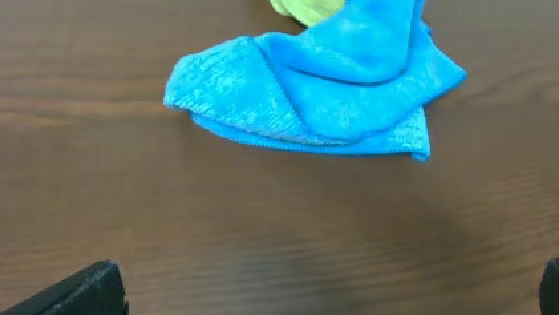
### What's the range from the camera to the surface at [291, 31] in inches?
15.5 inches

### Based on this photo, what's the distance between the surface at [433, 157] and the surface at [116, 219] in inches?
8.3 inches

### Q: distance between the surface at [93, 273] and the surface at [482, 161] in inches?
10.8 inches

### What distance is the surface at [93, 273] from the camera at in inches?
3.6 inches

